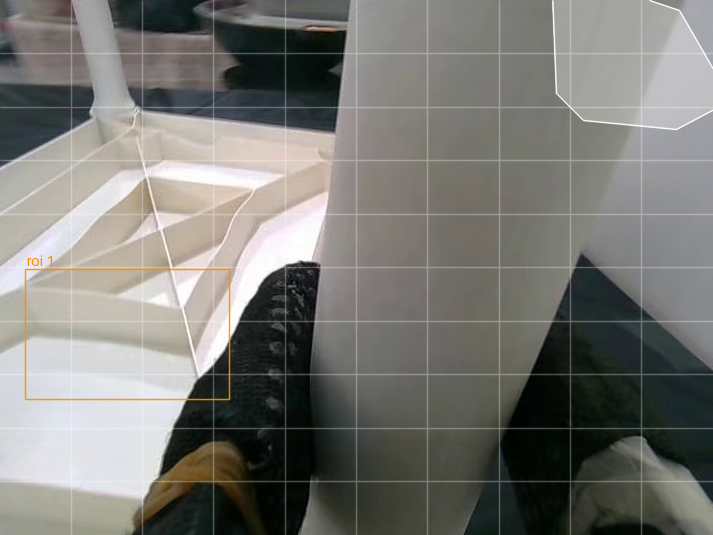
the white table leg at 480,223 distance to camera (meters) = 0.05
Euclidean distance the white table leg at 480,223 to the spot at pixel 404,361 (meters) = 0.02
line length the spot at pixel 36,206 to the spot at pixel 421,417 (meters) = 0.35
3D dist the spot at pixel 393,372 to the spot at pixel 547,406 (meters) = 0.02
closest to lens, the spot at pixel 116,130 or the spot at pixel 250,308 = spot at pixel 250,308
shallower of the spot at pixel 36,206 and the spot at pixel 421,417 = spot at pixel 421,417
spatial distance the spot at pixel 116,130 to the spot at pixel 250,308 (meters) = 0.43
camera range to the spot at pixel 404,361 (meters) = 0.06
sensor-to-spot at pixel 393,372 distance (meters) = 0.06
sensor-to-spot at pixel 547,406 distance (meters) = 0.06
